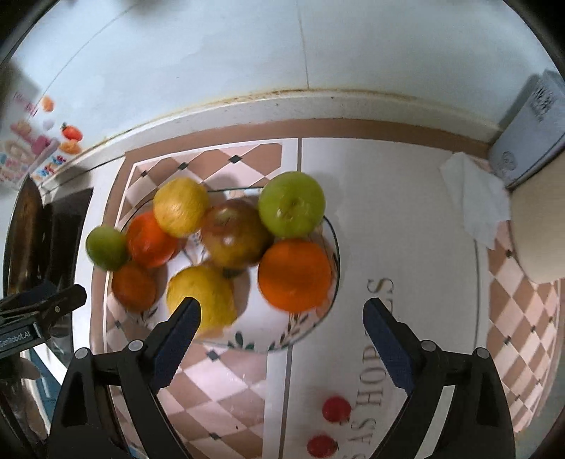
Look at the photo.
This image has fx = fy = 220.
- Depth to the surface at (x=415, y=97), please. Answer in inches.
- roughly 7.8 inches
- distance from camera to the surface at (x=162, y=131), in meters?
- roughly 0.277 meters
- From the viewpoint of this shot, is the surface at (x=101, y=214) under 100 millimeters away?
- no
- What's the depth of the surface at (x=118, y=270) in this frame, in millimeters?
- roughly 186 millimeters
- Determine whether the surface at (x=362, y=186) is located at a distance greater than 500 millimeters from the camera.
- no
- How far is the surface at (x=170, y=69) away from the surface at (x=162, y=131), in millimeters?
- roughly 118 millimeters
